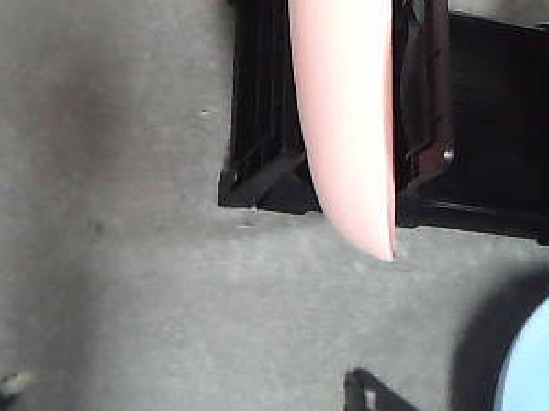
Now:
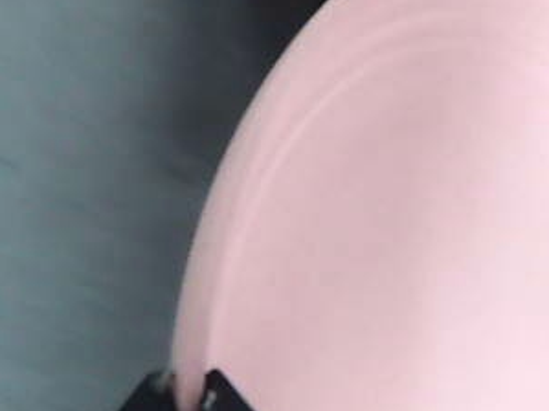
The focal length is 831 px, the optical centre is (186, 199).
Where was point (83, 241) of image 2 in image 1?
[11, 281]
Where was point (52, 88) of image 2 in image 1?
out of view
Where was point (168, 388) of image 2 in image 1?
on the gripper
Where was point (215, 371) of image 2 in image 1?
on the gripper
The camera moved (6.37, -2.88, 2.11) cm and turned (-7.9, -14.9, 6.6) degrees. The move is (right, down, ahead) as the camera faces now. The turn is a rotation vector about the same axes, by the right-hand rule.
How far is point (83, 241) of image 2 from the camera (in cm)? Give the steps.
Same point in image 1: (11, 281)
Lens distortion: small
With the camera's turn undone = (11, 281) rotated by (7.9, 14.9, -6.6) degrees = (234, 172)
Shift in x = 234 − 83 = 151 px
Pixels from centre = 234 − 186 = 48 px
Depth = (focal length × move right − pixels from centre × move ahead) ÷ shift = (831 × 6.37 − 48 × 2.11) ÷ 151 = (5293.47 − 101.28) ÷ 151 = 5192.19 ÷ 151 = 34.4 cm
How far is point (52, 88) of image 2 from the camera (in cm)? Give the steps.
Same point in image 1: out of view, so can't triangulate
Estimated depth ≈ 35.4 cm
